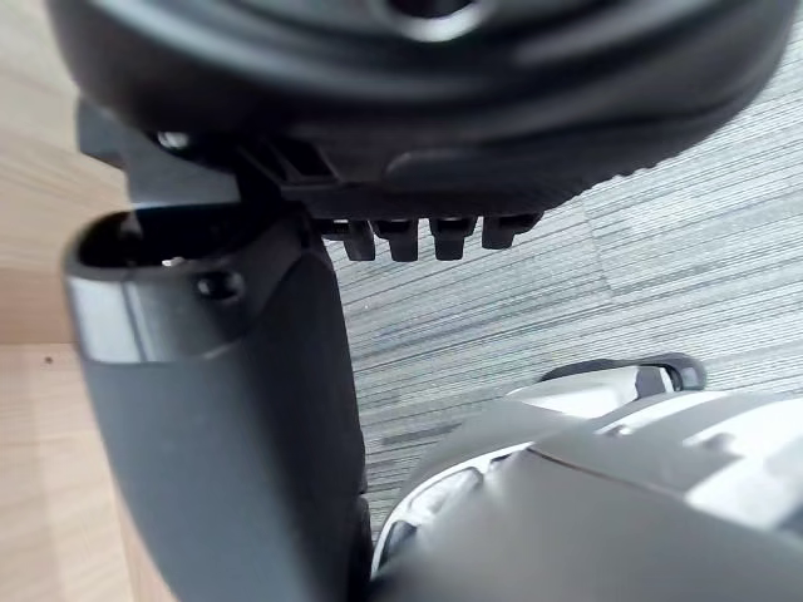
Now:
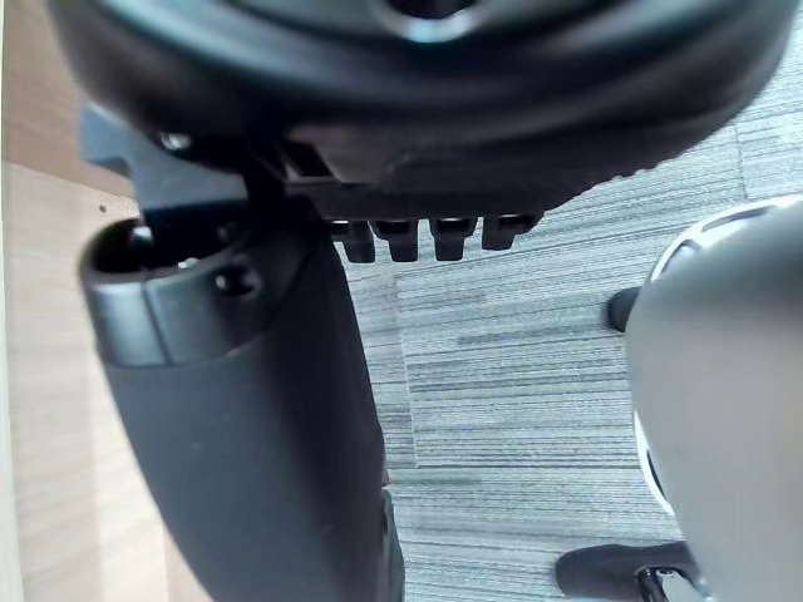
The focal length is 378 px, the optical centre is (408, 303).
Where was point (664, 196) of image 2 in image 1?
[536, 293]
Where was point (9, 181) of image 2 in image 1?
out of view
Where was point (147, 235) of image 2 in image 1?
on the gripper
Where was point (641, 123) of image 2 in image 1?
on the gripper
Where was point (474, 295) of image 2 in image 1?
[390, 397]
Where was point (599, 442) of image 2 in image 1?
hidden
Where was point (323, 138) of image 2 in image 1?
on the gripper
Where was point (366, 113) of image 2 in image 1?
on the gripper
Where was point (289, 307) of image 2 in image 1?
on the gripper
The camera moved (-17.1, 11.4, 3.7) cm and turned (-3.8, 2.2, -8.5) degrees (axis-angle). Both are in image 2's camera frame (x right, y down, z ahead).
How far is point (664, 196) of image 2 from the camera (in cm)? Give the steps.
In image 1: (536, 293)
Lens distortion: small
With the camera's turn undone = (536, 293) rotated by (3.8, -2.2, 8.5) degrees = (522, 286)
Parallax in x = 522 - 664 = -142 px
Pixels from centre = 522 - 408 = 114 px
Depth = (focal length * move right - pixels from centre * move ahead) / parallax = (378 * (-17.1) - 114 * 3.7) / (-142) = (-6463.8 - 421.8) / (-142) = -6885.6 / (-142) = 48.5 cm
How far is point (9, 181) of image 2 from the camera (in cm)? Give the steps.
In image 1: out of view, so can't triangulate
Estimated depth ~ 47.5 cm
